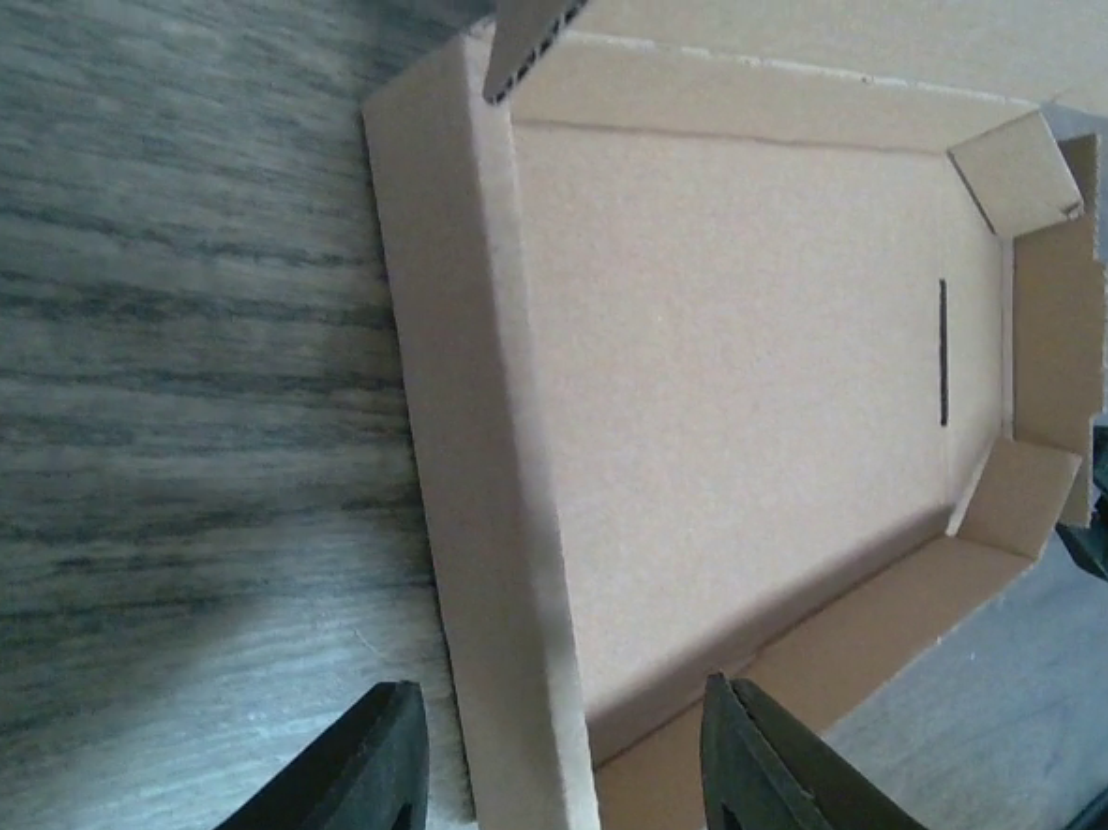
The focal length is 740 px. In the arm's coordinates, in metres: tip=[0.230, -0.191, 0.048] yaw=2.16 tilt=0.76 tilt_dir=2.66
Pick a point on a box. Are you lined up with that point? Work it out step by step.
Box: at (750, 280)
Going straight down, the gripper lands at: (408, 638)
Error right in the picture ≈ 0.091 m
Error up in the picture ≈ 0.068 m
Picture right, in the arm's axes = (cos(yaw), sin(yaw)) = (cos(2.16), sin(2.16)) = (-0.556, 0.831)
Picture up, in the arm's axes = (-sin(yaw), cos(yaw)) = (-0.831, -0.556)
Move = error right × picture right + error up × picture up = 0.091 × (-0.556, 0.831) + 0.068 × (-0.831, -0.556) = (-0.107, 0.038) m
Target = tip + move = (0.230, -0.191) + (-0.107, 0.038) = (0.123, -0.153) m
Distance to move = √((-0.107)² + 0.038²) = 0.114 m
Lined up (within 0.02 m)? 0.114 ≥ 0.02, so no
